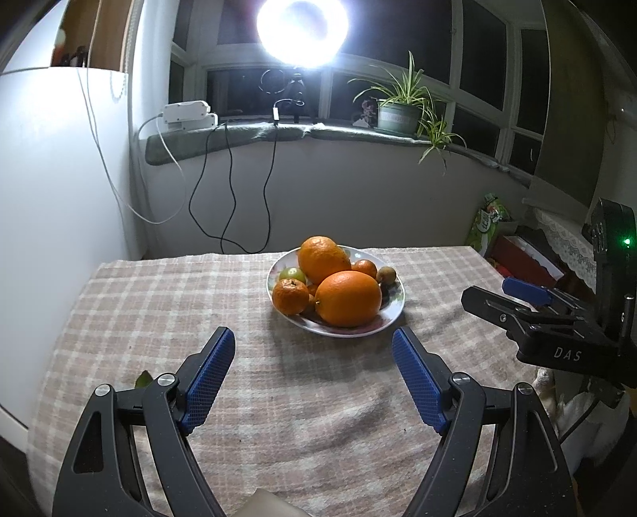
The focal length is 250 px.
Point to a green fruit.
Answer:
(292,274)

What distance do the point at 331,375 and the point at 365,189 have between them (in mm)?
574

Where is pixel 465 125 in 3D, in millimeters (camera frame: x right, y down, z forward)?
(1114, -1029, 1339)

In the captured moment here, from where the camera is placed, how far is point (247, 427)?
17.8 centimetres

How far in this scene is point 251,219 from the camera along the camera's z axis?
65.1 centimetres

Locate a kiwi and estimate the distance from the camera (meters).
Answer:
[387,274], 0.315 meters

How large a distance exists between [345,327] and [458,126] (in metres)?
1.82

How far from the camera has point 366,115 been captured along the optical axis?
1153 mm

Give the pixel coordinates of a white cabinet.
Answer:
(52,198)

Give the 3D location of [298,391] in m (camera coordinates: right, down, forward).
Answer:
(-0.015, 0.124, 0.218)

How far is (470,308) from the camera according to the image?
14.3cm

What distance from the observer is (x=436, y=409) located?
0.213ft

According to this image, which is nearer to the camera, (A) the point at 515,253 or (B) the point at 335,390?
(B) the point at 335,390

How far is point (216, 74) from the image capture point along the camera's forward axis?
94.4 centimetres

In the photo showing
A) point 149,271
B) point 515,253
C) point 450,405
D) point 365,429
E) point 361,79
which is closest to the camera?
point 450,405

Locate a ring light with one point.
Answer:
(302, 28)

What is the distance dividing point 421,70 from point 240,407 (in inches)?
34.75

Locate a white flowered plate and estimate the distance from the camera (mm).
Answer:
[392,313], 275 mm

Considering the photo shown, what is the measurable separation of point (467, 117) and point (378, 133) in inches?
52.05

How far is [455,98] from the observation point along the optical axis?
1.19 metres

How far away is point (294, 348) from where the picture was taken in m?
0.26

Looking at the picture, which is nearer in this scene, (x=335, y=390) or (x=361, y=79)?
(x=335, y=390)
